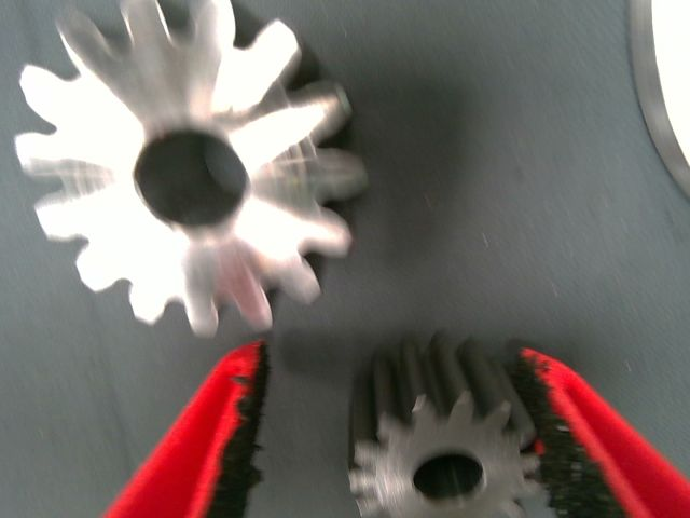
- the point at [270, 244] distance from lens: 6.6 centimeters
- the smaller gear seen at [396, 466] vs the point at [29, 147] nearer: the point at [29, 147]
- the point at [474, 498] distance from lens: 8.6 centimeters
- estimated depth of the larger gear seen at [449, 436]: 8.3 centimeters
